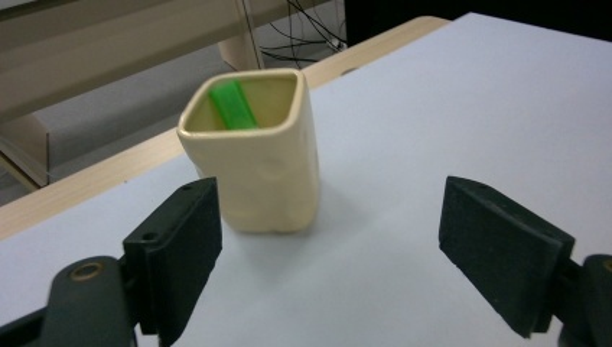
- How far from the camera would you say the spot at pixel (276, 281) is? No need to be exact.
- From the viewpoint of this photo, the spot at pixel (276, 281) is 247 millimetres away.
- what is distance of the cup @ (256, 174) to the camera
No need to be exact.
- The camera sees the cup @ (256, 174) at a depth of 216 millimetres.
- Need depth of the spot at pixel (150, 307) from the camera. No need to be exact.
- In this image, the depth of the spot at pixel (150, 307) is roughly 69 millimetres.
